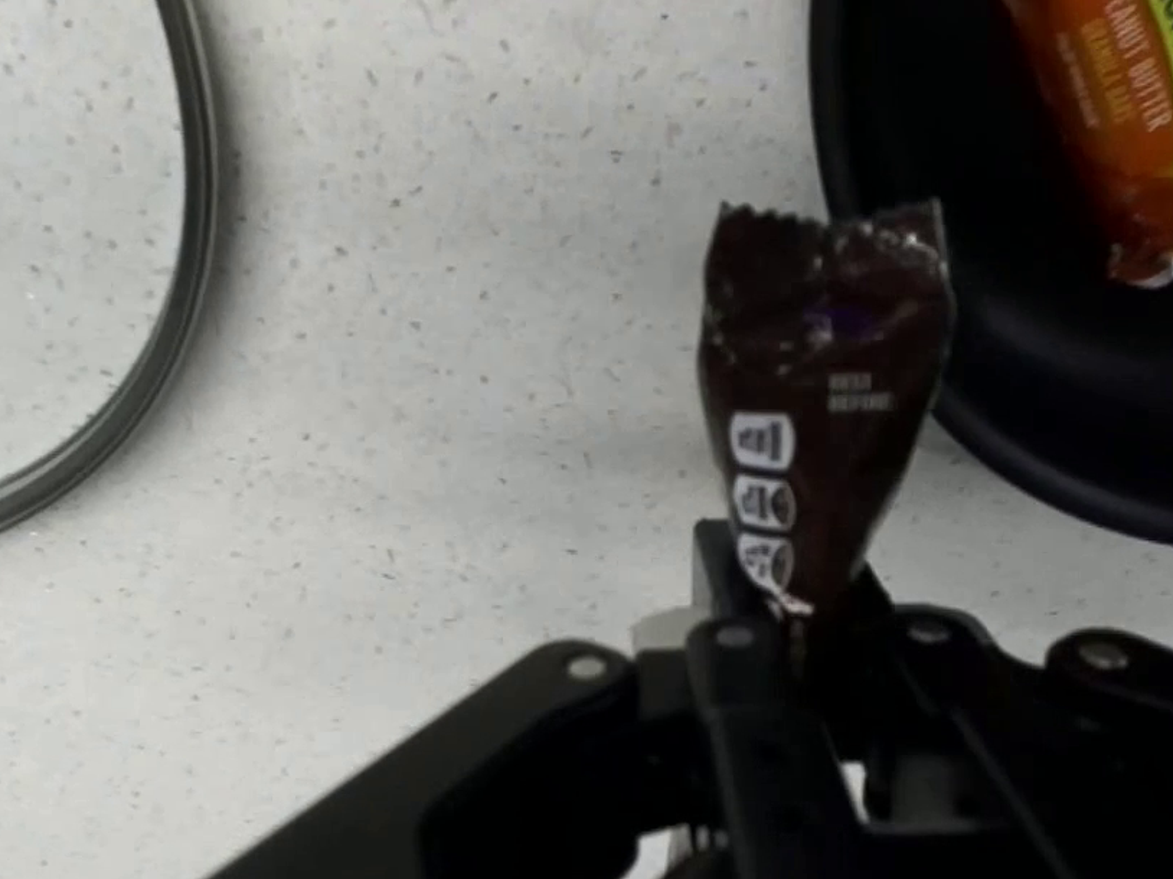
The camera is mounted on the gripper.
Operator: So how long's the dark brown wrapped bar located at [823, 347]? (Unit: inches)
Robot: I'd put the dark brown wrapped bar located at [823, 347] at 2.0 inches.
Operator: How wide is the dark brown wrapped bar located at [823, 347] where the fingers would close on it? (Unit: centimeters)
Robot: 2.8 centimeters, roughly.
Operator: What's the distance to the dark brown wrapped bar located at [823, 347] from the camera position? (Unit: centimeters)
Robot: That's 12.6 centimeters.
